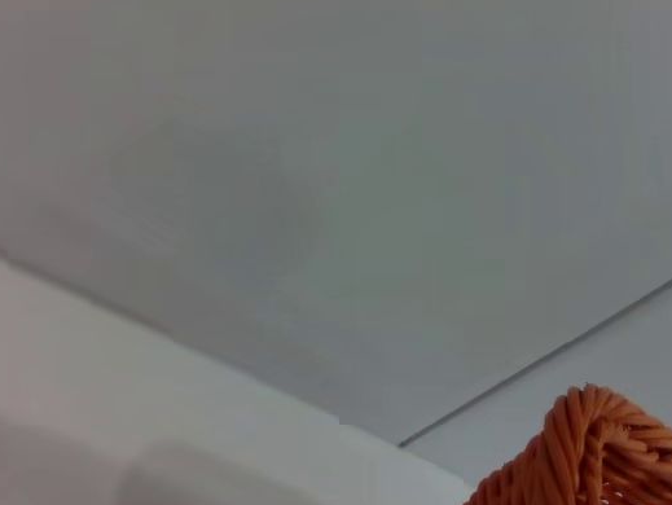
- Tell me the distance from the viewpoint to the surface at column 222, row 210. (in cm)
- Approx. 33.4 centimetres.
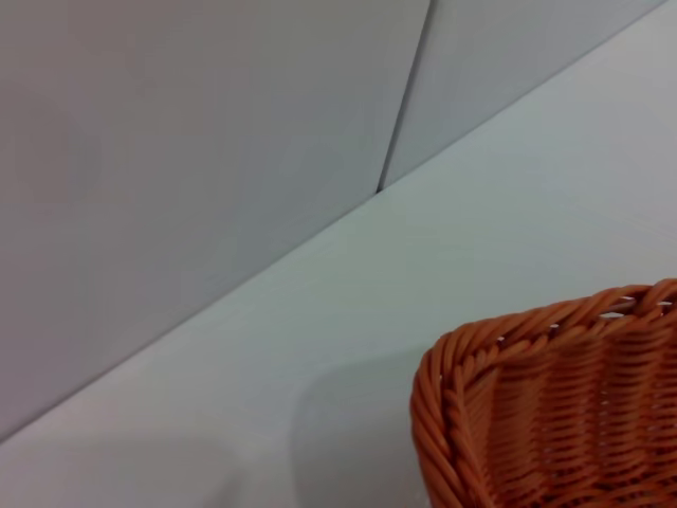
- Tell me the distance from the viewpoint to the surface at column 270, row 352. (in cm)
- Approx. 30.3 centimetres.
